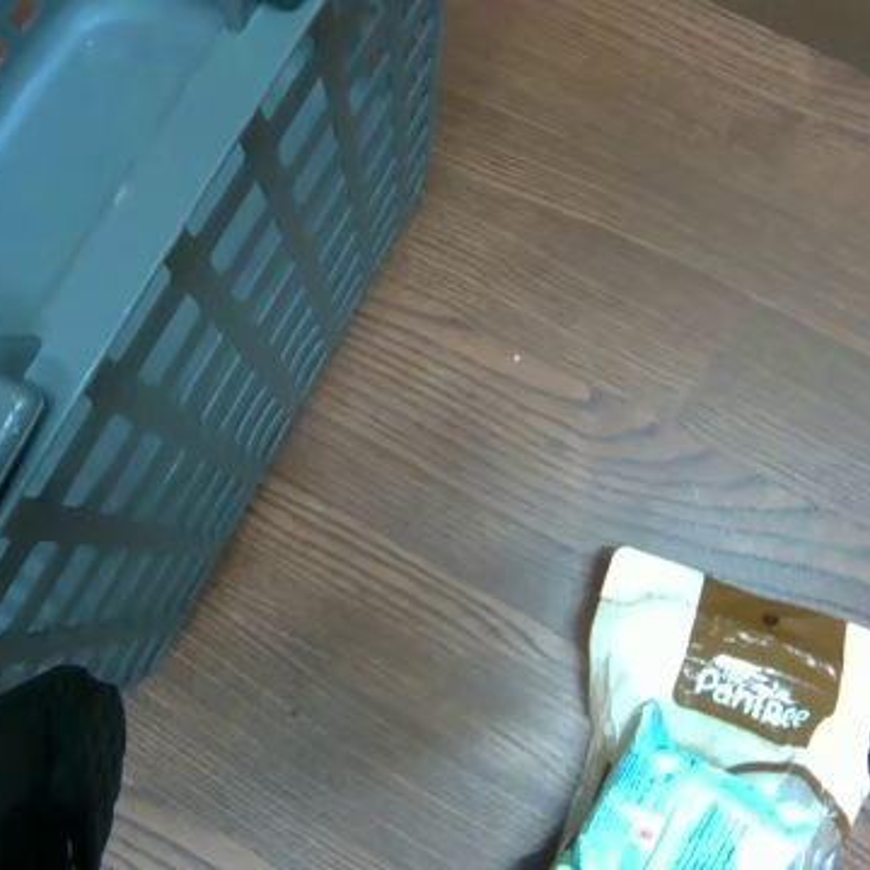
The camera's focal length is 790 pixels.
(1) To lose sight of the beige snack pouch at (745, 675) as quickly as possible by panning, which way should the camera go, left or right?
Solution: Left.
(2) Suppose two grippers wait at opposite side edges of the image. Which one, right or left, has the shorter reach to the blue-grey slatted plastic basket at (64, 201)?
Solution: Left.
